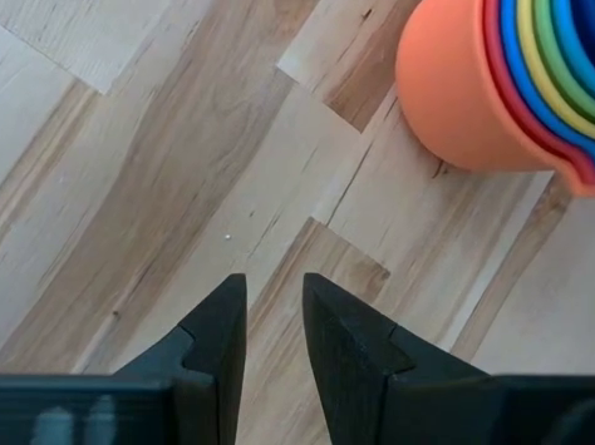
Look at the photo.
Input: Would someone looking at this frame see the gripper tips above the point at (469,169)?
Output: No.
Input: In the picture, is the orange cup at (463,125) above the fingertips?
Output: Yes.
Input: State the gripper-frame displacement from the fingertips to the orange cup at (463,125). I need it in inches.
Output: It's 2.4 in to the right, 1.6 in up and 1.5 in forward.
